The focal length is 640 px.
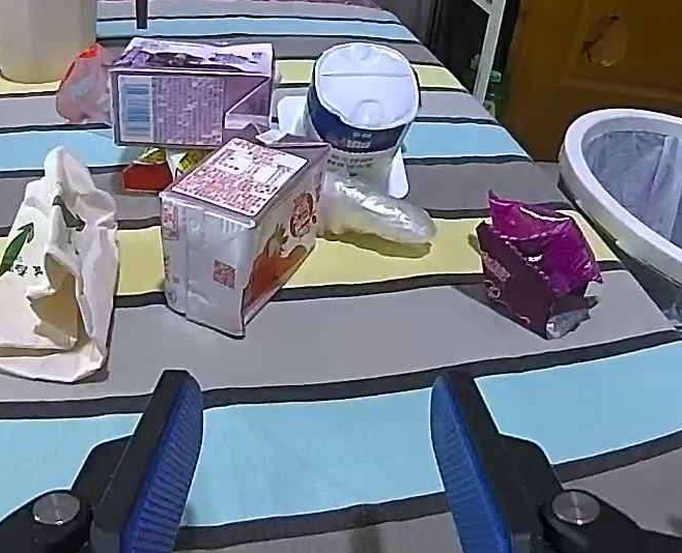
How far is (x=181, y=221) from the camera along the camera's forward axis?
211mm

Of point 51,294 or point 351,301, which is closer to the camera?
point 51,294

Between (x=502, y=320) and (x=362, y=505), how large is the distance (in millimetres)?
108

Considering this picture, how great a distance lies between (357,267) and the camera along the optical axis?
0.275 meters

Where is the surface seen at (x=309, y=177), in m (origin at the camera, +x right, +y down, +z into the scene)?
(-0.012, -0.038, 0.245)

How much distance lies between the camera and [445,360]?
9.34 inches

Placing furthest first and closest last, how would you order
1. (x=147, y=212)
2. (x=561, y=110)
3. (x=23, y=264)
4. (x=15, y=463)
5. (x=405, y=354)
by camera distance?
(x=561, y=110) > (x=147, y=212) > (x=405, y=354) > (x=23, y=264) > (x=15, y=463)

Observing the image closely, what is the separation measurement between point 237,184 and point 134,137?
7.8 centimetres

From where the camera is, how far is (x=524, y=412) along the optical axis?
8.69 inches

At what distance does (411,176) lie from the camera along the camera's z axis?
344 millimetres

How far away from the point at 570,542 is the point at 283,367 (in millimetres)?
159

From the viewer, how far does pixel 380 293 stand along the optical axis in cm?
26.3

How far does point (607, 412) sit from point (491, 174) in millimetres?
174

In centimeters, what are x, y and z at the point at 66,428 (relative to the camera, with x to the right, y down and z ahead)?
(-8.8, 5.1, 19.0)

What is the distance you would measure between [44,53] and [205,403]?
11.61 inches

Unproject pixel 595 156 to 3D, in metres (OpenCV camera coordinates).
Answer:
(0.194, -0.088, 0.451)

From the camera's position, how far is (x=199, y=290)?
8.87 inches

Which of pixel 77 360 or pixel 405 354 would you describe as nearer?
pixel 77 360

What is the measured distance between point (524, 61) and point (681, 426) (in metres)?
1.242

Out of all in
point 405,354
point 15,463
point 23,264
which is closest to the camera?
point 15,463

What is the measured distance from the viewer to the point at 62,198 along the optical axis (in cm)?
20.5

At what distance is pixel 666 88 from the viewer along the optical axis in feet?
4.583

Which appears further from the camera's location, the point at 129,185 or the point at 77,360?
the point at 129,185
